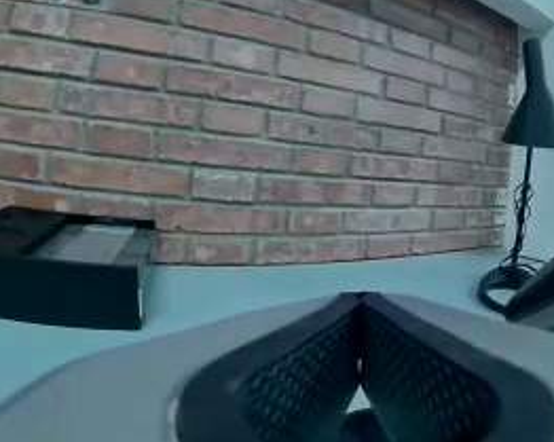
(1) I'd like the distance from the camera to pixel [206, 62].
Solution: 51.9 centimeters
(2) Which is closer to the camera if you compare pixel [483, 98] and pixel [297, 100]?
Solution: Pixel [297, 100]
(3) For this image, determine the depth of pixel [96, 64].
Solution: 48.0 centimeters
